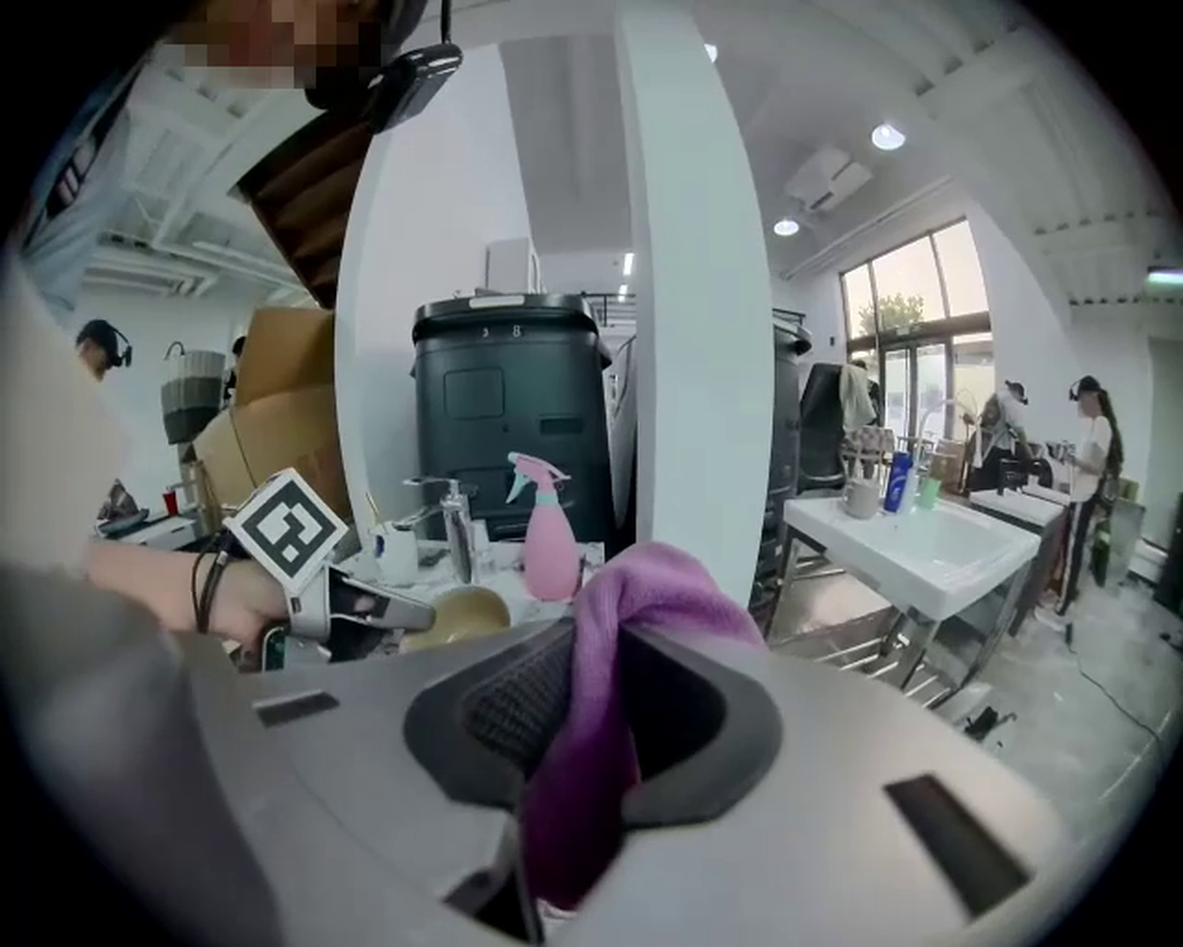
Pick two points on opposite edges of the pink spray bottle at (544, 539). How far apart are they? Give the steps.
Actual size ≈ 20.5 cm
Edge pixels: (533, 457), (553, 599)
Apparent size = sqrt((553 - 533)^2 + (599 - 457)^2) = 143 px
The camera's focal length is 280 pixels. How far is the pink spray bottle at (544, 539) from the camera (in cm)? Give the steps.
Distance = focal length * actual size / apparent size = 280 * 20.5 / 143 = 40.1 cm
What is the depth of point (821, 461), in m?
1.082
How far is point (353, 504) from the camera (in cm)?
69.1
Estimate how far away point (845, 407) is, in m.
0.955
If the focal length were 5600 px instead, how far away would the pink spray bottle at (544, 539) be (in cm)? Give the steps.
Distance = focal length * actual size / apparent size = 5600 * 20.5 / 143 = 802.8 cm
